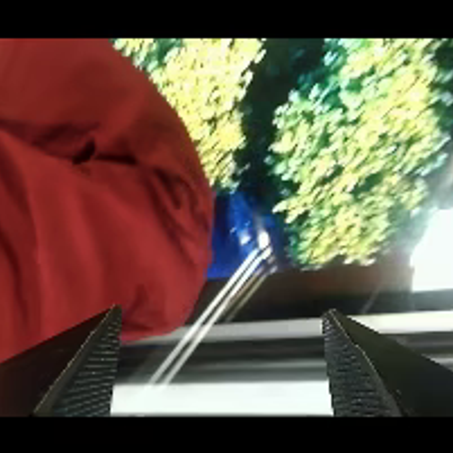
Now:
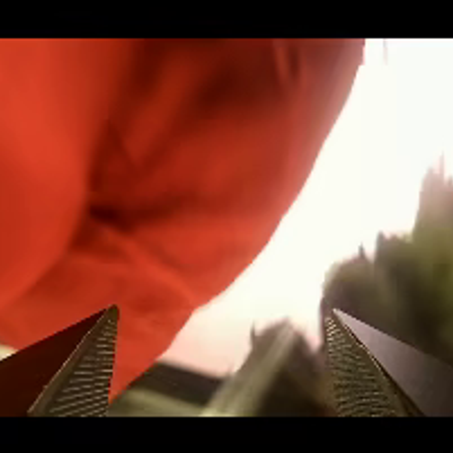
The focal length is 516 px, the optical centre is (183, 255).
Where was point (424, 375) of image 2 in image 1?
on the gripper
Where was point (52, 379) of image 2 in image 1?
on the gripper
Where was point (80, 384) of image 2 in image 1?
on the gripper
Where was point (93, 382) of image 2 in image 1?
on the gripper
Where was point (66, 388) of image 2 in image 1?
on the gripper
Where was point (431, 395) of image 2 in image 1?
on the gripper
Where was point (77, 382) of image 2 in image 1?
on the gripper
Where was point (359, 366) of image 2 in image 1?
on the gripper
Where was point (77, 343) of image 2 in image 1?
on the gripper
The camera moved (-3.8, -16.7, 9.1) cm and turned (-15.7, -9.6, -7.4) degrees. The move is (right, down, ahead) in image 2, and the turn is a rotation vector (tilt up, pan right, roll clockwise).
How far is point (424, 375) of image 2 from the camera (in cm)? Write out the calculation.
Same point in image 1: it moves with the camera, so can't triangulate
Depth ≈ 11.3 cm
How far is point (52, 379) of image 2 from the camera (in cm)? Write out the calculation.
Same point in image 1: it moves with the camera, so can't triangulate
Depth ≈ 11.7 cm
